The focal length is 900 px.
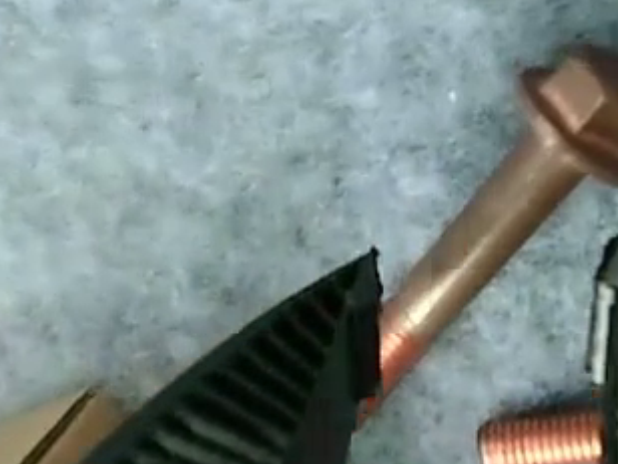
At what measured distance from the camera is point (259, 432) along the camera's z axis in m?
0.099

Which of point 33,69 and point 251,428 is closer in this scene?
point 251,428

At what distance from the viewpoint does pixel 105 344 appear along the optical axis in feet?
0.527

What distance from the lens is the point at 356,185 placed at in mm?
135

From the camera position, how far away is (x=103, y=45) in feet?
0.447

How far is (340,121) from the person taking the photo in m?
0.131

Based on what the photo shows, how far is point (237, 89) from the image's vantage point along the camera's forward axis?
13.3 centimetres

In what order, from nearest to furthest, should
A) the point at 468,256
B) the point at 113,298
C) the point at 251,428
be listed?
the point at 251,428 < the point at 468,256 < the point at 113,298

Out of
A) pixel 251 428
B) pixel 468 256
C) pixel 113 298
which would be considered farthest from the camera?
pixel 113 298

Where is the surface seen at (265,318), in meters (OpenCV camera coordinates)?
(-0.005, 0.011, 0.116)

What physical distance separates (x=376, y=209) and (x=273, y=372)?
3.7 centimetres

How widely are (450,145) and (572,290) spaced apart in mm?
29

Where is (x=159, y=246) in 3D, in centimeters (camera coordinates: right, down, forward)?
(-2.3, 0.2, 14.9)

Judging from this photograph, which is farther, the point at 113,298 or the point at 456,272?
the point at 113,298

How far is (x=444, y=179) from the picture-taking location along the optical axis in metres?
0.130

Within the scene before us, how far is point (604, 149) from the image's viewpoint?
110 mm

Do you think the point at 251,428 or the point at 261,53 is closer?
the point at 251,428

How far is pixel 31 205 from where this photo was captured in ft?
0.500

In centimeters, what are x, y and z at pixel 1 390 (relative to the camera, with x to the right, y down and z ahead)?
(-5.3, 2.7, 17.2)

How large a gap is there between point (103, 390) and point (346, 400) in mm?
61

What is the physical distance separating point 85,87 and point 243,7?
1.13 inches

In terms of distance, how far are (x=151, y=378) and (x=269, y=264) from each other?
32 mm
